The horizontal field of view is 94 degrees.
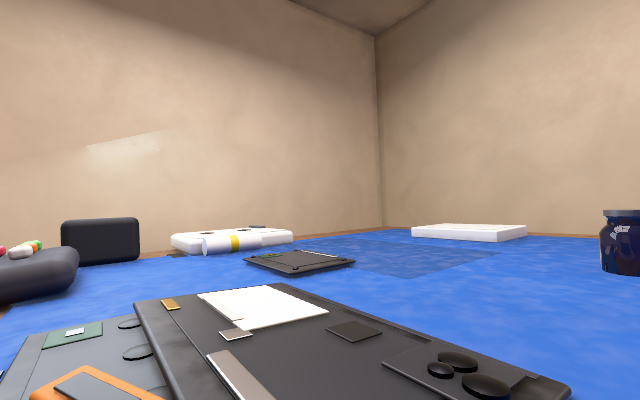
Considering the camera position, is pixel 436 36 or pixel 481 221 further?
pixel 436 36

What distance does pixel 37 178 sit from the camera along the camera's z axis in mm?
1397

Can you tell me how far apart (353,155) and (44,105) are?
198.4 centimetres

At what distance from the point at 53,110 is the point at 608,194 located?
2796mm

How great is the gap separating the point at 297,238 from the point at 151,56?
132.5 centimetres

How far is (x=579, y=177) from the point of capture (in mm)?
1628

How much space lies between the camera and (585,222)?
1612 millimetres

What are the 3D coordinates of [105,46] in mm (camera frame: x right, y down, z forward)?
(-1128, -807, 1572)

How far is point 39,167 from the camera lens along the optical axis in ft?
4.602

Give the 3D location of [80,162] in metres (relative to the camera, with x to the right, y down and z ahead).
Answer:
(-1.195, -0.187, 1.493)

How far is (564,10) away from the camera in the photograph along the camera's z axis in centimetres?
166.4

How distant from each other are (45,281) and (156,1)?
1757 millimetres

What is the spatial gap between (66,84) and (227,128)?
0.807 m

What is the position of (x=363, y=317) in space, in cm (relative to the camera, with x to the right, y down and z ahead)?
(6.2, 16.7, 42.6)

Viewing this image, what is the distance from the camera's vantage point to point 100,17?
156.4 centimetres

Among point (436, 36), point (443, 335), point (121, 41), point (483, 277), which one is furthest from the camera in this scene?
point (436, 36)

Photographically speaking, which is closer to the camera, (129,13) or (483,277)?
(483,277)

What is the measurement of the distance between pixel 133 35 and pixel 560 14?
2.382 metres

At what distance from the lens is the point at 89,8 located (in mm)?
1538

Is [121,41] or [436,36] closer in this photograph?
[121,41]

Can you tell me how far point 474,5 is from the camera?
2.058m

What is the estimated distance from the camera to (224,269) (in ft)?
2.855

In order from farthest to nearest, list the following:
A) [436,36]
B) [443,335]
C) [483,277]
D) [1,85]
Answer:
[436,36] → [1,85] → [483,277] → [443,335]
